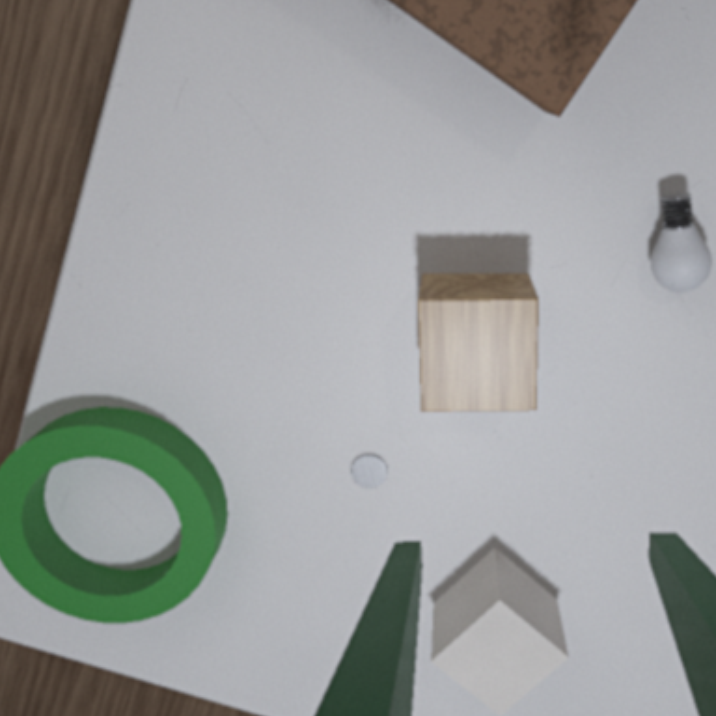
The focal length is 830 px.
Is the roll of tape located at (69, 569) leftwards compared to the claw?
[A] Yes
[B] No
A
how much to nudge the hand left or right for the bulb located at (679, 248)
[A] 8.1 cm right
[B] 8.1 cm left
A
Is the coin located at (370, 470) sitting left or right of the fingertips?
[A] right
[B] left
B
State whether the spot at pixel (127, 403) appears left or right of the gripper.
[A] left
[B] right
A
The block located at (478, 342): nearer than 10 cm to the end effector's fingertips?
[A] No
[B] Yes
A
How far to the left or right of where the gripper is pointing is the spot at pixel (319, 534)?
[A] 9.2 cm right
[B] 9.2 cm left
B
